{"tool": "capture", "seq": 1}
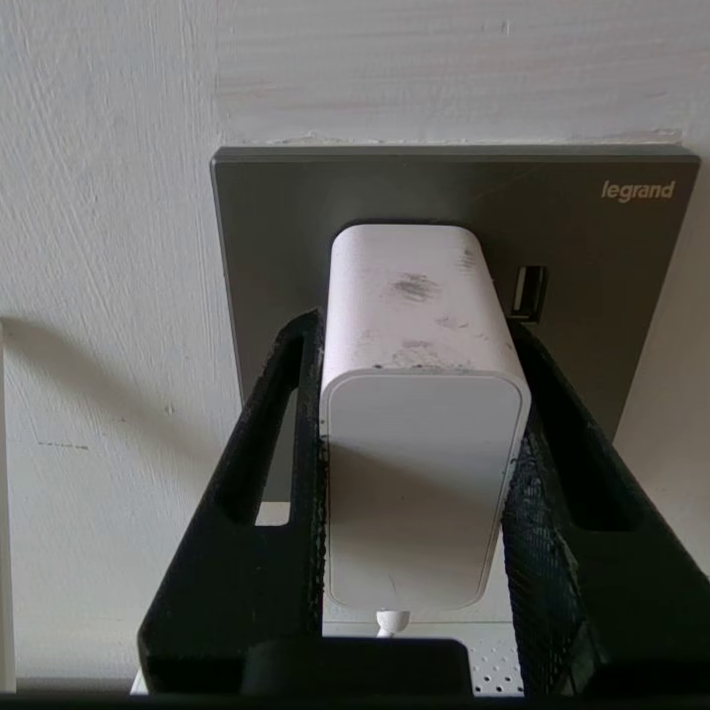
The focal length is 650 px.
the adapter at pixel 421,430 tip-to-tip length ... 7.1 cm.
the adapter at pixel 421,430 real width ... 3.0 cm.
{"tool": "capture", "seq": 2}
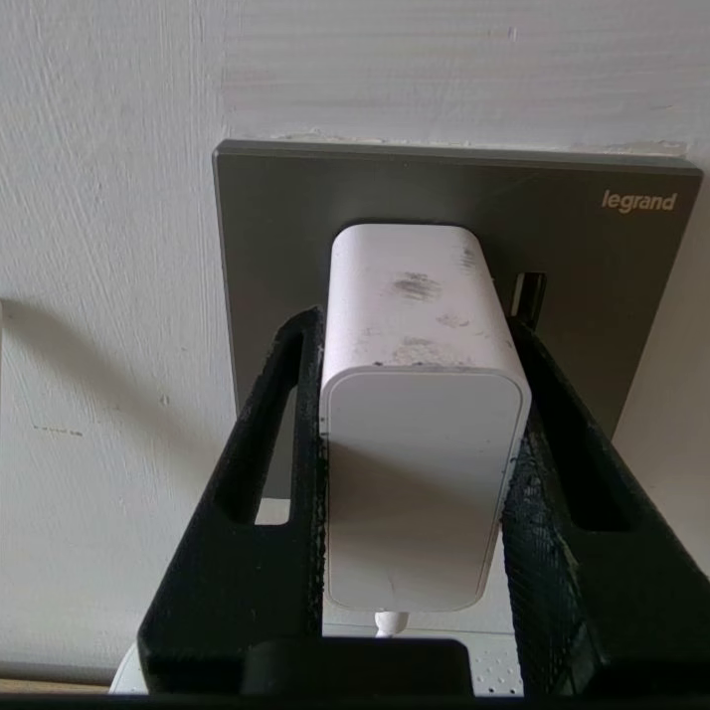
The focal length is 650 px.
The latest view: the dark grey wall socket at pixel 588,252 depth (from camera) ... 12.3 cm.
